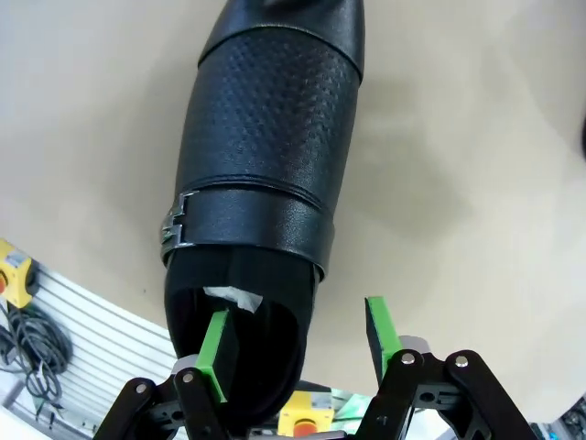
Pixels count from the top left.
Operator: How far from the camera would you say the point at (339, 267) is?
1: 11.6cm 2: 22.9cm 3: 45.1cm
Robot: 2
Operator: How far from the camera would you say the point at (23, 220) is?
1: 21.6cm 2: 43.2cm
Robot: 1
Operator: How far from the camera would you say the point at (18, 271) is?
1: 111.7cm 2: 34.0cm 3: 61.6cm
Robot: 2
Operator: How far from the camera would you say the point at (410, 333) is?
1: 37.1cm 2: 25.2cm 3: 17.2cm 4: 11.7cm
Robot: 2
